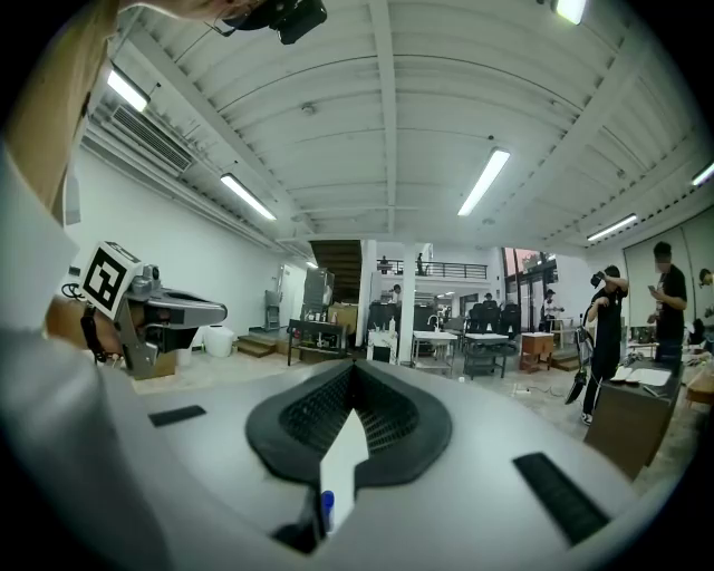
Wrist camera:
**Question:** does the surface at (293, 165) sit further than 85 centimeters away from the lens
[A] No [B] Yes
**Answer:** B

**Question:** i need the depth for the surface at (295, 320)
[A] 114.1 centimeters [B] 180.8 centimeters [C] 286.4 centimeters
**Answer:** C

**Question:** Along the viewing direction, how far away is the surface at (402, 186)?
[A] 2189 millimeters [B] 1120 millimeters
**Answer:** A

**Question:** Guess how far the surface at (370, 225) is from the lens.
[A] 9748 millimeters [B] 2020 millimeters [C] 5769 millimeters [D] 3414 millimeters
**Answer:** D

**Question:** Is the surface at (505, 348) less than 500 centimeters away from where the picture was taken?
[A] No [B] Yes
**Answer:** B

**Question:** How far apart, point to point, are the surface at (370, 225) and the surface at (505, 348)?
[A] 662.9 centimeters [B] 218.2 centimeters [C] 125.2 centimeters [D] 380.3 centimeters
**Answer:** D

